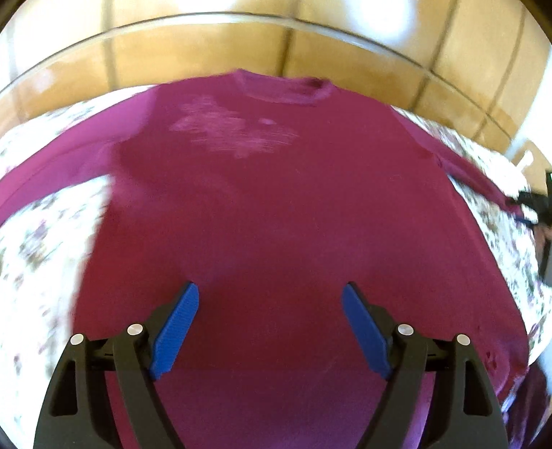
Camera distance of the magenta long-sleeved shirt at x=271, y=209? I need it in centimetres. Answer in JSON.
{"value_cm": 17.3}
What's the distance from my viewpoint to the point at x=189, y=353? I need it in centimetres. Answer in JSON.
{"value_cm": 10.5}
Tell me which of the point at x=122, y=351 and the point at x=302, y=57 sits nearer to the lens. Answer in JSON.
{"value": "point at x=122, y=351"}
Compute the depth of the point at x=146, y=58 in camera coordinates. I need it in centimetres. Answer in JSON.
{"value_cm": 31.0}
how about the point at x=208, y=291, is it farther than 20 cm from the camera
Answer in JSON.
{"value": false}
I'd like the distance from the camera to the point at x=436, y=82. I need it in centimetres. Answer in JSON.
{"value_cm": 38.8}
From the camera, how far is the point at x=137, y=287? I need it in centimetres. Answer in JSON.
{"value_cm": 12.0}
